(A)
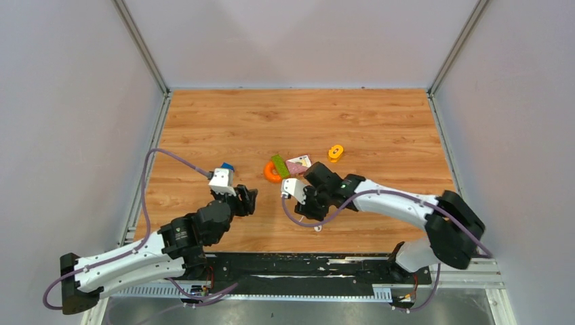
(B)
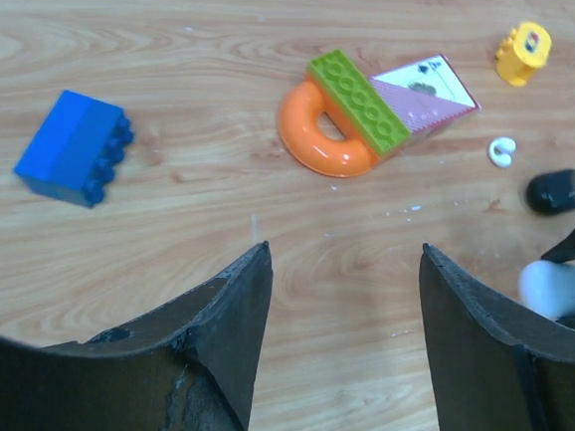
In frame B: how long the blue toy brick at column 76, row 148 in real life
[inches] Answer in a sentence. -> Along its longest axis, the blue toy brick at column 76, row 148 measures 2.7 inches.
